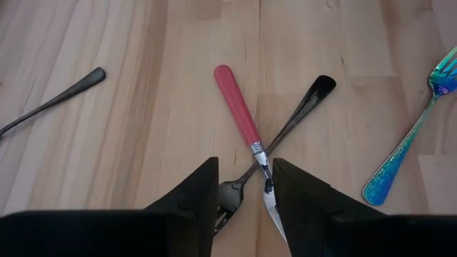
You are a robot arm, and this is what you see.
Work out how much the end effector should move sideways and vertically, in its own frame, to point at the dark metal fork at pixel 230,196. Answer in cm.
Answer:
1.0 centimetres to the left, 6.4 centimetres down
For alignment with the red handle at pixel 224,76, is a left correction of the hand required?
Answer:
Yes
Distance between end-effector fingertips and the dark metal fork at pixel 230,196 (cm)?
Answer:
9.5 centimetres
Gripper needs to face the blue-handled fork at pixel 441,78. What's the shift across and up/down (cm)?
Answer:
19.0 centimetres to the right, 2.8 centimetres up
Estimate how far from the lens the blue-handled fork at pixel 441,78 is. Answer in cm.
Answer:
21.6 centimetres
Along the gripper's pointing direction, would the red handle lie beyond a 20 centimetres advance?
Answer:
No
